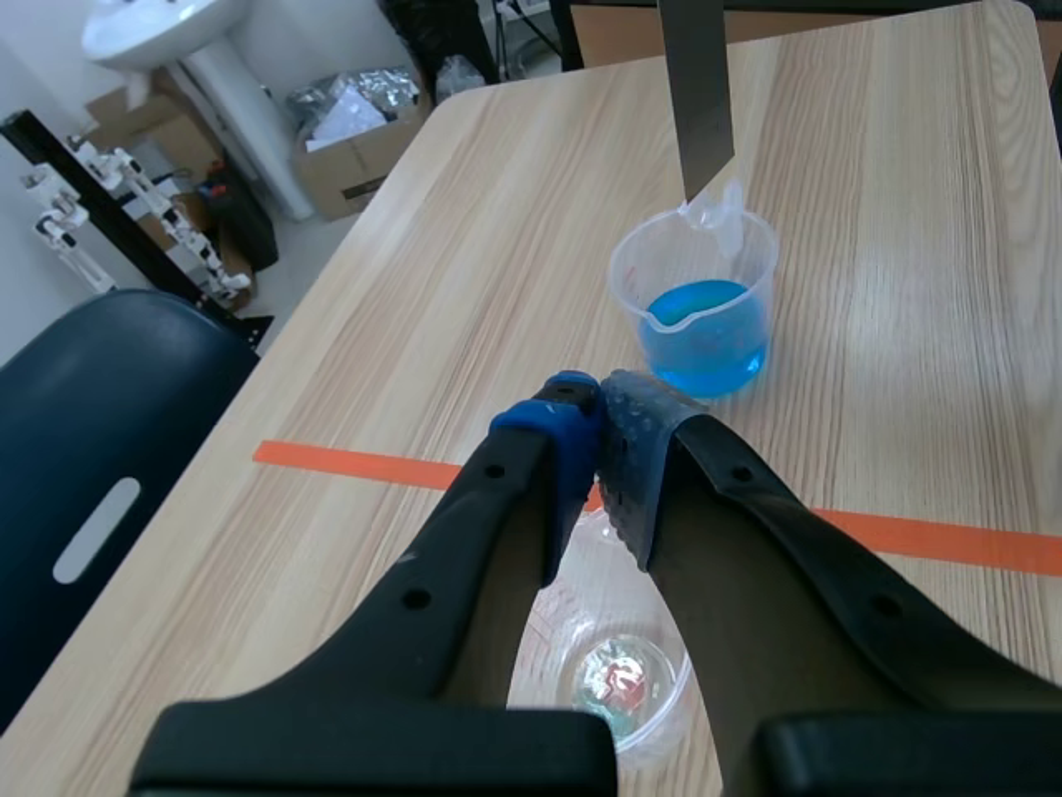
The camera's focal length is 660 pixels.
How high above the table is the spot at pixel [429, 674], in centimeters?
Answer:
27.1
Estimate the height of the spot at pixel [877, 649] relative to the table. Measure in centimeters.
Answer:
25.9
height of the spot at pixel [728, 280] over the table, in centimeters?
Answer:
3.0
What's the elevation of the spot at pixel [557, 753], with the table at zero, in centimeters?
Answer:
28.0
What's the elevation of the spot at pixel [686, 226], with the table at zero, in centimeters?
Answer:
7.7
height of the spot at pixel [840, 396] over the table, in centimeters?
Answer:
0.0
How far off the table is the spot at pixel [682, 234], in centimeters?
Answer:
7.1
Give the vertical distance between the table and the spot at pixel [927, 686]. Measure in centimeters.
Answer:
26.1
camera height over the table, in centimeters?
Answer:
32.6
